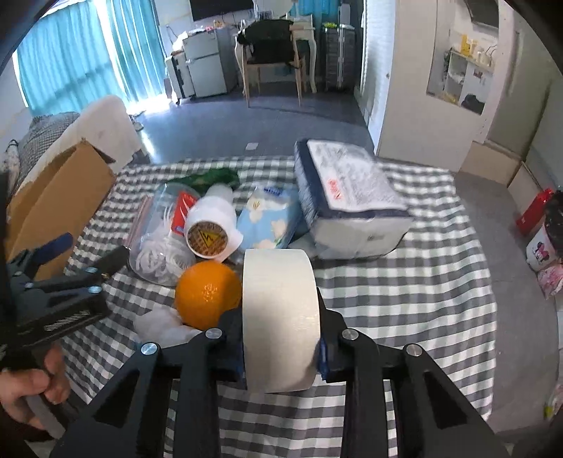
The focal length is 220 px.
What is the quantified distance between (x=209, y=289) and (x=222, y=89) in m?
2.46

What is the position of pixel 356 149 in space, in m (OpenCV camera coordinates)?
(0.079, -0.091, 0.205)

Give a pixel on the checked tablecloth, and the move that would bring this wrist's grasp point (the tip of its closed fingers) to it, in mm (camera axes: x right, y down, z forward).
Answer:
(405, 299), offset (106, 18, 31)

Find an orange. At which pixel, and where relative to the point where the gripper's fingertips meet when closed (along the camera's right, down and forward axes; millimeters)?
[206, 294], offset (-53, 4, 14)

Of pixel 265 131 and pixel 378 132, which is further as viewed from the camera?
pixel 265 131

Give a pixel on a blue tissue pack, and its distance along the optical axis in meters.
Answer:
[271,220], 0.184 meters

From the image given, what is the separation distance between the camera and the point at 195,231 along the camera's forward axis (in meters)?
0.15

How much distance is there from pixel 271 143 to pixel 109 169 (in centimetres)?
106.1

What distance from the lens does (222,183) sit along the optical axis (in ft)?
0.72

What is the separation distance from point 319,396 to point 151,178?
356 millimetres

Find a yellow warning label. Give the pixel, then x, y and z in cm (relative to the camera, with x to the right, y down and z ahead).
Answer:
(209,236), at (-5.4, 0.0, 15.7)

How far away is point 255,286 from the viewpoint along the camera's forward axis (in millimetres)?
88

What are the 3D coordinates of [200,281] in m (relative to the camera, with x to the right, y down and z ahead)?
(-0.058, 0.032, 0.147)

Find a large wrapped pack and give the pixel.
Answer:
[348,197]

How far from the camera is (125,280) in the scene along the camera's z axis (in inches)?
7.85

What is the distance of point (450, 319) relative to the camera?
0.14m

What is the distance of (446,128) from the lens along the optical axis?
80.9 centimetres

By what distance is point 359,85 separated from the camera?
1.46 m

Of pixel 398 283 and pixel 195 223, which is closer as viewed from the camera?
pixel 195 223

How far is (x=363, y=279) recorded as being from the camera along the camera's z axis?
6.95 inches

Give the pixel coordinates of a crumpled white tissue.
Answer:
(162, 322)

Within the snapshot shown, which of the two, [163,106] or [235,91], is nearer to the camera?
[235,91]

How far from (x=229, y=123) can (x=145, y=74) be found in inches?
86.44
